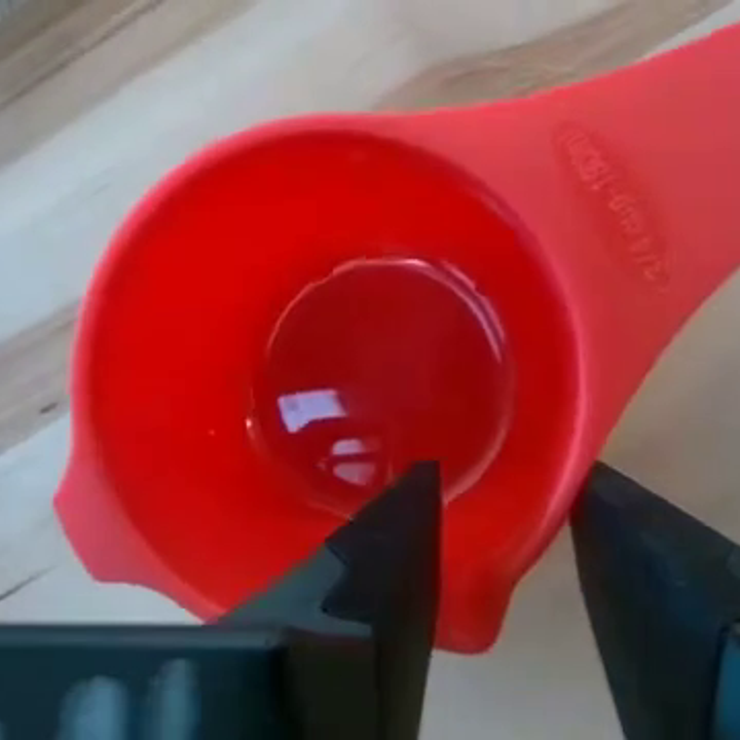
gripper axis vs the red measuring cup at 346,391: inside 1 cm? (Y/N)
N
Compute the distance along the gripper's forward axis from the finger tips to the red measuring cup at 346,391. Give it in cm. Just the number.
3.0
